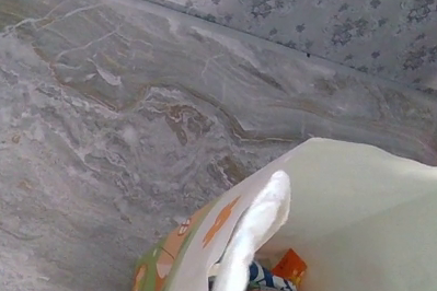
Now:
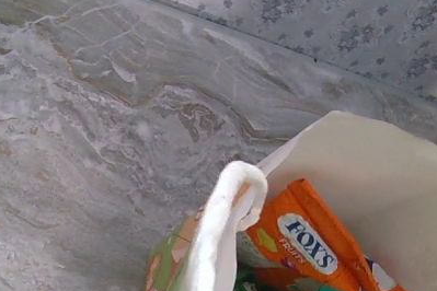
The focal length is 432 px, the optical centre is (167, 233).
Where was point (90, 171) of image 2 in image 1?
[74, 179]
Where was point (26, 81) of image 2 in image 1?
[7, 88]
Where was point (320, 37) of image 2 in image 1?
[312, 32]
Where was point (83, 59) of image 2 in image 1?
[66, 63]
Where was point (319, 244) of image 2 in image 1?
moved
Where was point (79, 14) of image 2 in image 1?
[61, 16]
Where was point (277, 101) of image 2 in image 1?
[268, 99]
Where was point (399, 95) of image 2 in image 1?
[395, 89]
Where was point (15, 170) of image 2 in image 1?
out of view
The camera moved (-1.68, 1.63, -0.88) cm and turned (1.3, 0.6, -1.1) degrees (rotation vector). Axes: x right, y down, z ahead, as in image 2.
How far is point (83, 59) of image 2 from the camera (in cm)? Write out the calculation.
Same point in image 1: (66, 63)
Lens distortion: small
Without the rotation = (66, 63) rotated by (-1.3, -0.6, 1.1) degrees = (65, 72)
Parallax in x = 65 − 83 = -18 px
Pixels from centre = 65 − 167 = -102 px
Depth = (focal length × move right − pixels from centre × move ahead) ÷ parallax = (432 × (-1.68) − (-102) × (-0.88)) ÷ (-18) = (-725.76 − 89.76) ÷ (-18) = -815.52 ÷ (-18) = 45.3 cm
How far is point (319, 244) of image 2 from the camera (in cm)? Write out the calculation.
Same point in image 1: it moved, so can't triangulate
Depth by eye ≈ 23.4 cm
